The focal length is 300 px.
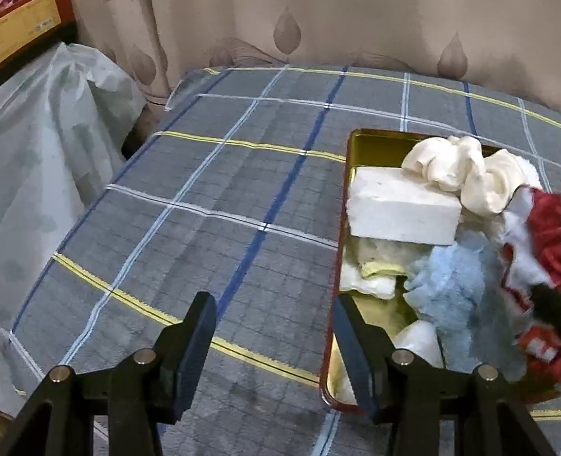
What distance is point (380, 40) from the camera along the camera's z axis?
1.278 ft

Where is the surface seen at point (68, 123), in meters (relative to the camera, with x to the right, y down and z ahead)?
(-0.505, -0.246, 0.547)

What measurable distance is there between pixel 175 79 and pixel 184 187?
1.014ft

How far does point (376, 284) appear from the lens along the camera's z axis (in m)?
0.199

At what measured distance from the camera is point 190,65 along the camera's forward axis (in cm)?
48.4

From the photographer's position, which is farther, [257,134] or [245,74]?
[245,74]

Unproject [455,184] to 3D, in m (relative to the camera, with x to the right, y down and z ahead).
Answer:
(0.108, -0.026, 0.161)

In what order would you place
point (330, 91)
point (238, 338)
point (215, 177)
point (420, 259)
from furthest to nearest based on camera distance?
point (330, 91) → point (215, 177) → point (238, 338) → point (420, 259)

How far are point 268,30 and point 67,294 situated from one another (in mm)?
507

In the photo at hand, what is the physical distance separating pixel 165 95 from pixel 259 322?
48.2cm

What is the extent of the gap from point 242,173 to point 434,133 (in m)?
0.241

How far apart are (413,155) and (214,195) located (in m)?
0.191

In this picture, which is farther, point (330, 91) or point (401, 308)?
point (330, 91)

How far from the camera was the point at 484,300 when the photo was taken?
149 millimetres

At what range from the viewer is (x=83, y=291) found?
231 millimetres

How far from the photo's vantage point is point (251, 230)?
0.857 ft

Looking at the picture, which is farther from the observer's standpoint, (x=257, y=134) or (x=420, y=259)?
(x=257, y=134)

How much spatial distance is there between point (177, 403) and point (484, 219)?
18.9 cm

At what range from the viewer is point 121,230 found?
274 mm

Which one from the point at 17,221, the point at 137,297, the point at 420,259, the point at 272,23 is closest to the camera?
the point at 420,259

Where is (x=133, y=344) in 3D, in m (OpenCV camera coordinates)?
(-0.113, 0.091, 0.200)

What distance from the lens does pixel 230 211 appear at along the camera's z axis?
27.8 cm

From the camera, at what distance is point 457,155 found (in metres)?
0.163
